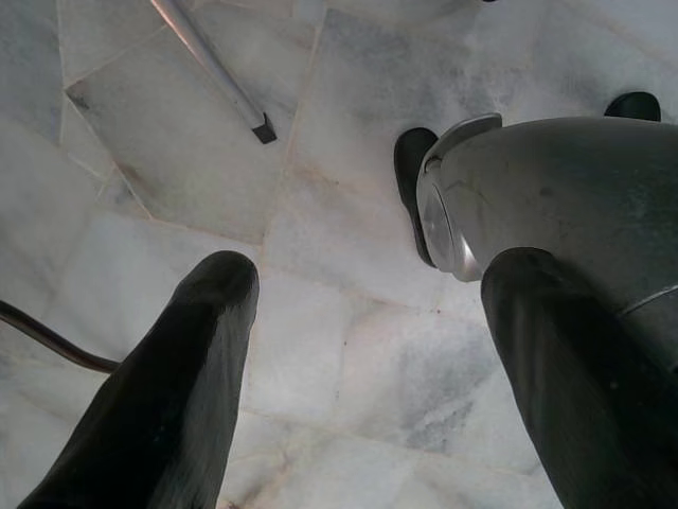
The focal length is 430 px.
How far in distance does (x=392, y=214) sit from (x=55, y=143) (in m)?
0.480

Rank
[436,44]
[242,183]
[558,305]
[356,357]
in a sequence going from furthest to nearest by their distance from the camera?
[356,357] > [242,183] > [436,44] > [558,305]

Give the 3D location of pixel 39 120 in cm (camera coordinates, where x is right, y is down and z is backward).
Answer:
(-41.8, -19.2, -57.8)

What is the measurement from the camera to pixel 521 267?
9.0 centimetres

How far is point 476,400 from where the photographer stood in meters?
0.662

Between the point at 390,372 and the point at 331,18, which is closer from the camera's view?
the point at 331,18

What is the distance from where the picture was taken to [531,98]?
526 millimetres

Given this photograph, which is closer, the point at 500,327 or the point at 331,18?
the point at 500,327

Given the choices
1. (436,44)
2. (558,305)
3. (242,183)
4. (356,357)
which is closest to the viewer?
(558,305)

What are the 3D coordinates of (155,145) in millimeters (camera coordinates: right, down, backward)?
(-254, -154, -574)

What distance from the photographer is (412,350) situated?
0.637 metres

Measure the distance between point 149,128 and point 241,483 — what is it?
0.585 m

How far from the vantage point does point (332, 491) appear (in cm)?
72.0

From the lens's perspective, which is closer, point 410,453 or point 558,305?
point 558,305

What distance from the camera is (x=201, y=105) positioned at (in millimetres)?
551

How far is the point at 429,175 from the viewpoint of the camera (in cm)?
36.3

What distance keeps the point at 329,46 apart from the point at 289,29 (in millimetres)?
53

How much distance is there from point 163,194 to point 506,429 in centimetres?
63.9

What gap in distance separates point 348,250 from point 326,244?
31 millimetres

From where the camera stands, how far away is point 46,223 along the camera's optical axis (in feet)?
2.035

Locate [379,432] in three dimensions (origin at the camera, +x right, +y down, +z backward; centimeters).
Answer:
(6.0, 27.7, -68.1)

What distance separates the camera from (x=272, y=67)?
52.9 cm

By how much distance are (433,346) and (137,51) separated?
1.873 feet
